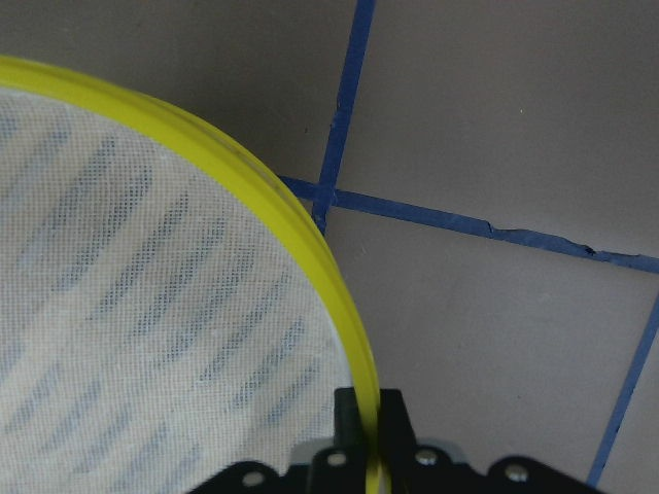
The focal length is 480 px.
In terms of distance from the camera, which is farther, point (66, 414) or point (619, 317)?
point (619, 317)

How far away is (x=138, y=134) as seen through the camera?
0.147 metres

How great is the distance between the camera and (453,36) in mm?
262

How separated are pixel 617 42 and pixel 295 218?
0.814 feet

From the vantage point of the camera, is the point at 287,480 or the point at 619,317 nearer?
the point at 287,480

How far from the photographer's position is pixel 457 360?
0.308 metres

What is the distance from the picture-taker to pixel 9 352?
0.560 feet

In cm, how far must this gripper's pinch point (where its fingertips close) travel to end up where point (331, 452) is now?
4.7

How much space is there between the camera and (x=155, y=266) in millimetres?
166

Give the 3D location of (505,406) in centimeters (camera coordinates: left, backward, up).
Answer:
(-11.5, -31.9, -10.6)

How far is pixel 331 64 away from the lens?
0.259 metres

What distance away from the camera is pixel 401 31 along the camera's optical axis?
259mm

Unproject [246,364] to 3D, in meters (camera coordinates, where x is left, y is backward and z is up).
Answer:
(0.031, -0.172, -0.042)

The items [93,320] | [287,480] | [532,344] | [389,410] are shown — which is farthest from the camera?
[532,344]

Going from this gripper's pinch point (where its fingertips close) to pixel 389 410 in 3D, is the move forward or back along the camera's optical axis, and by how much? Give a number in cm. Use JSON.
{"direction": "back", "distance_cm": 1.9}

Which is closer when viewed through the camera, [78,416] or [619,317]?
[78,416]

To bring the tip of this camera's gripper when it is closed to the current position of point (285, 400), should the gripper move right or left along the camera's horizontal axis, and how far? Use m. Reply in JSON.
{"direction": "left", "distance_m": 0.028}

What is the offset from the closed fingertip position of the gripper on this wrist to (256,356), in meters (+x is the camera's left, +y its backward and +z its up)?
(0.038, -0.011, 0.018)

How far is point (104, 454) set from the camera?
0.178 metres

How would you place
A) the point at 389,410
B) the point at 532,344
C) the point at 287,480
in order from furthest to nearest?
the point at 532,344 → the point at 389,410 → the point at 287,480

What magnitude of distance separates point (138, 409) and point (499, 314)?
219 millimetres

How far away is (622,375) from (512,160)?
17.1 centimetres

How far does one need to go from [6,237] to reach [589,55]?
0.300 meters

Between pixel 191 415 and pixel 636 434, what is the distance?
319mm

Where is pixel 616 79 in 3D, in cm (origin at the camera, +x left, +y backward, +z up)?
(-16.6, -27.8, 9.8)

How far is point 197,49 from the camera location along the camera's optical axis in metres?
0.250

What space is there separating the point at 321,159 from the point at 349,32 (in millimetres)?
68
